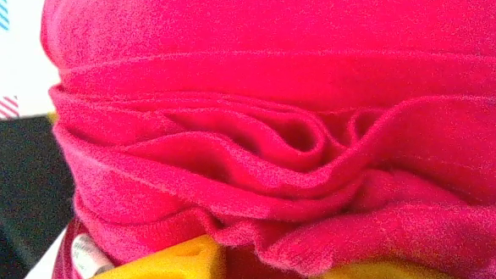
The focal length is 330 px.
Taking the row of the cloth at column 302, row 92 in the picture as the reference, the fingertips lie below it.
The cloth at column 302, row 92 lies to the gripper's right.
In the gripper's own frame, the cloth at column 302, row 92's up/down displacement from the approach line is 3.9 cm up.
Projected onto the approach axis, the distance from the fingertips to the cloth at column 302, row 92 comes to 2.1 cm.
